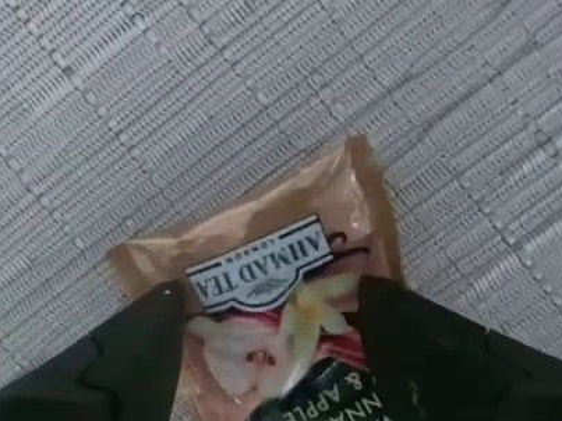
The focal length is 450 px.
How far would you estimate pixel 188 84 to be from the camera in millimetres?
99

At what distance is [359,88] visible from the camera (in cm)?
10.3

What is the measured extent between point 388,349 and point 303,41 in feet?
0.221

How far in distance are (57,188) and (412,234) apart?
3.23 inches

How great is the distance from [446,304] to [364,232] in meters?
0.028

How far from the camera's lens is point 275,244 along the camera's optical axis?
9.9 centimetres

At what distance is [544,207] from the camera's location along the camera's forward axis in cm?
11.0

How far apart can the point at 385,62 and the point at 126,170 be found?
63 mm

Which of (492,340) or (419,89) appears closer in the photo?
(492,340)

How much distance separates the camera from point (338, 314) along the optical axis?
102 millimetres

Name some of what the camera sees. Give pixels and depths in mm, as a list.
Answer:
- tan tea sachet (262, 257): 99 mm

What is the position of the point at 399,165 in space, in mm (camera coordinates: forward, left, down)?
(106, -26, -10)

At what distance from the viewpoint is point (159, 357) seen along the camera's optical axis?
7.9 cm

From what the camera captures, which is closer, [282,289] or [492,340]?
[492,340]

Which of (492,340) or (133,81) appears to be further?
(133,81)

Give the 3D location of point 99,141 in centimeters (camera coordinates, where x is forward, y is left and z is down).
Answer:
(9.8, 4.1, -1.6)

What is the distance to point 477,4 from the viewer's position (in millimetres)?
104

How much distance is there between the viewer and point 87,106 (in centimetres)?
9.7
